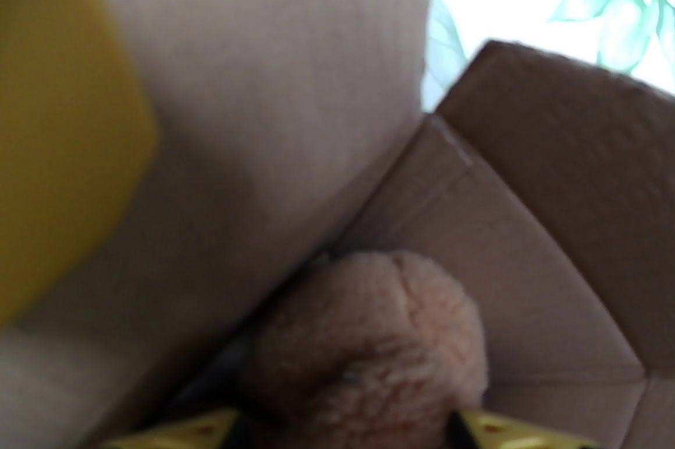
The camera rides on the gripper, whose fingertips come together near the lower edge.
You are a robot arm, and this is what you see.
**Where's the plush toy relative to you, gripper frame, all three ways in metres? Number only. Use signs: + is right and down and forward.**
(0.010, -0.012, 0.011)

